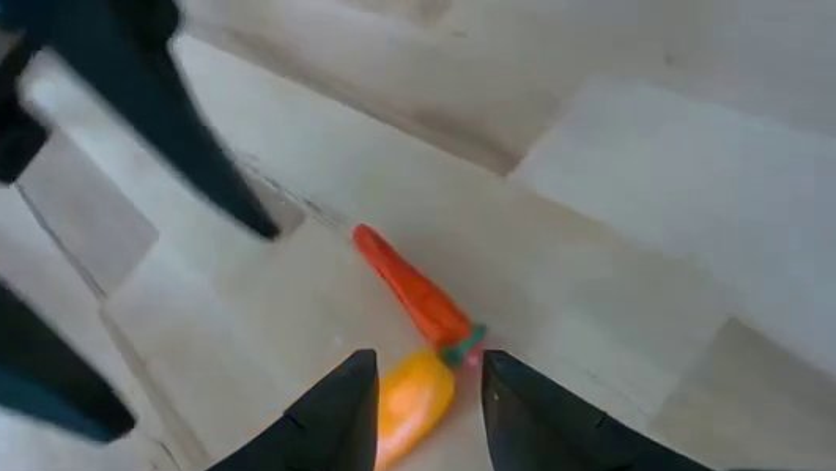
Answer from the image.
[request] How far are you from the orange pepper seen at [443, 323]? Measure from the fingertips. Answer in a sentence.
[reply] The Euclidean distance from the gripper fingertips to the orange pepper seen at [443, 323] is 2.4 cm.
